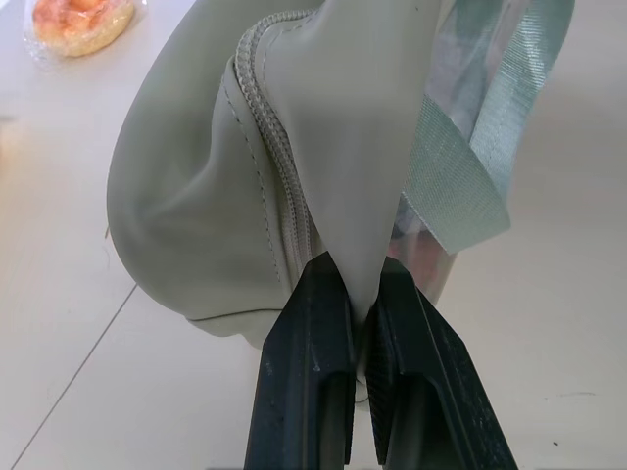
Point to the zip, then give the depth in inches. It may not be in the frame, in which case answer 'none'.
x=279, y=166, 3 inches
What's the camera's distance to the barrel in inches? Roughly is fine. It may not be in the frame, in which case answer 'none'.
none
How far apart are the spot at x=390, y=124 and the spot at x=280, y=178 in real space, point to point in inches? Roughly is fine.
1 inch
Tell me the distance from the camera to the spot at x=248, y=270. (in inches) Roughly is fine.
4 inches
